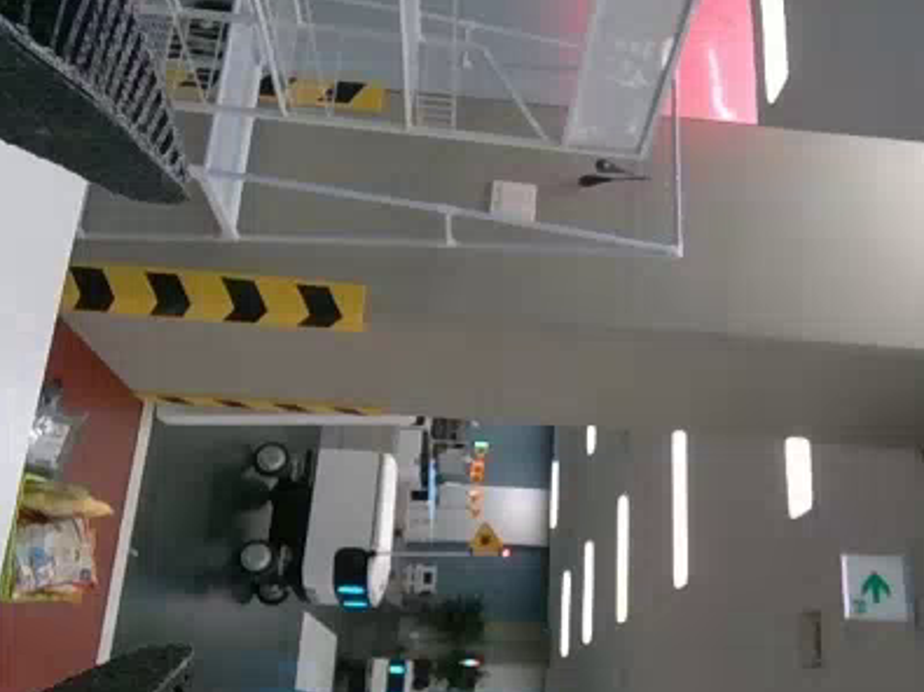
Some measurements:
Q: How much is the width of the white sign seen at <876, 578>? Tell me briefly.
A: 0.8 feet or so.
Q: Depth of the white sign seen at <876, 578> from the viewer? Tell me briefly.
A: Close to 10.6 feet.
